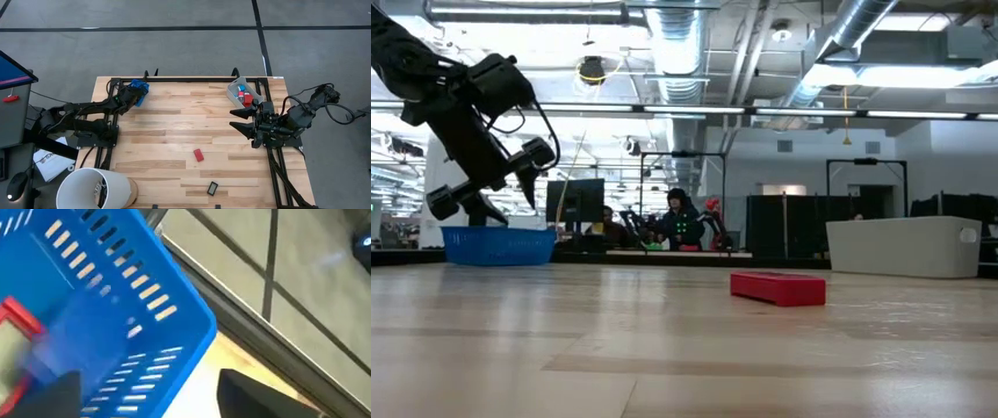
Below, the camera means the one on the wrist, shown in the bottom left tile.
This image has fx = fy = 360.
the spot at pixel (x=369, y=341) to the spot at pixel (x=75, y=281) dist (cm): 315
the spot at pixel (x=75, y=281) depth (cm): 19
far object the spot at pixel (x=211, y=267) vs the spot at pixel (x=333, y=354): spot at pixel (x=333, y=354)
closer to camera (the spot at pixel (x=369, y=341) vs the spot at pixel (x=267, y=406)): spot at pixel (x=267, y=406)
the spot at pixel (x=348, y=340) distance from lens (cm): 271
